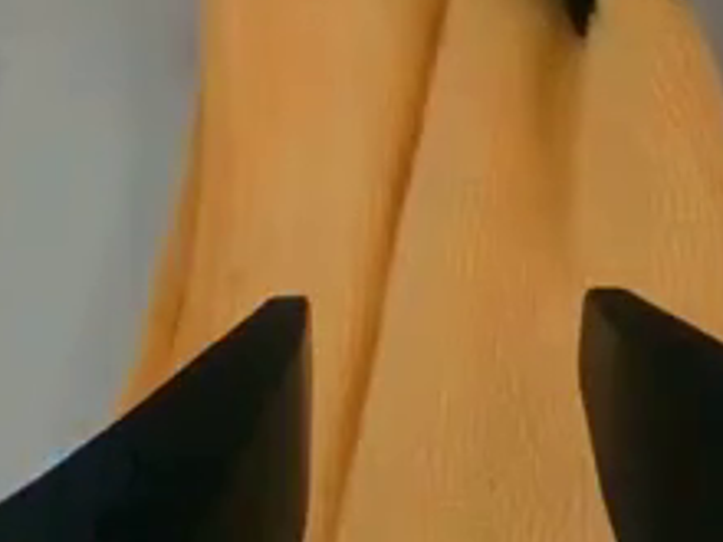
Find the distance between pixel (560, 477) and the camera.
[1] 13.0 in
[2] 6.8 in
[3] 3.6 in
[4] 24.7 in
[2] 6.8 in
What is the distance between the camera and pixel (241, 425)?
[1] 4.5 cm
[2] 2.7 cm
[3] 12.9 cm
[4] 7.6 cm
[4] 7.6 cm
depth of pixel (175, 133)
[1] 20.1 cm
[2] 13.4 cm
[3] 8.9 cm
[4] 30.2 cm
[1] 20.1 cm
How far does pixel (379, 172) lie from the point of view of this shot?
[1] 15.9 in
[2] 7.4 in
[2] 7.4 in
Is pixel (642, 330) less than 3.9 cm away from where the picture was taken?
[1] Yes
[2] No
[2] No
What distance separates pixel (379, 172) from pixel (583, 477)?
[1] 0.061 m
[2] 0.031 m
[1] 0.061 m
